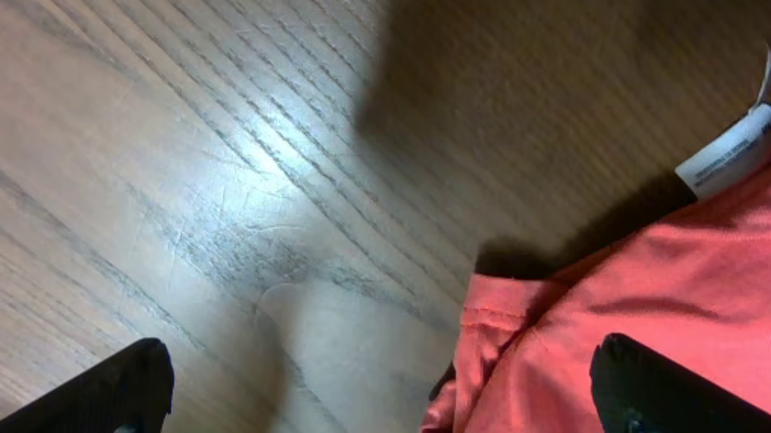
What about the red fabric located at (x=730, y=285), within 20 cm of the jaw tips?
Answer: Yes
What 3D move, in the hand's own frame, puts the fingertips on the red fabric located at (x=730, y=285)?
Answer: Right by 10.9 cm, down by 2.1 cm, forward by 5.2 cm
